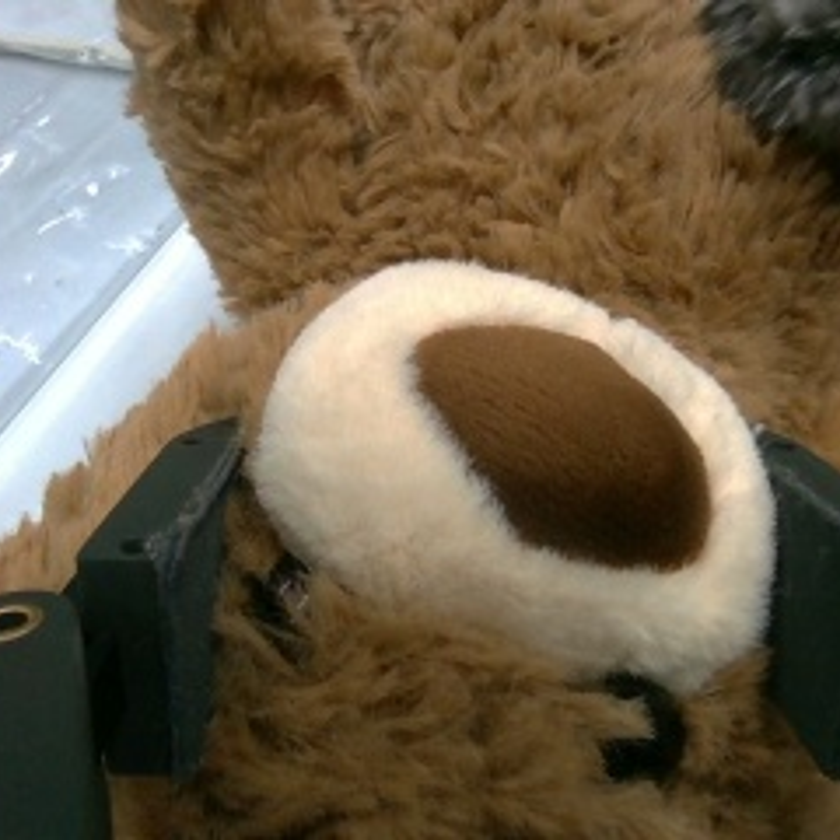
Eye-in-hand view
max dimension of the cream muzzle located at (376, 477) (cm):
5.8
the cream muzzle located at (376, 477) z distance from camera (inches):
3.2
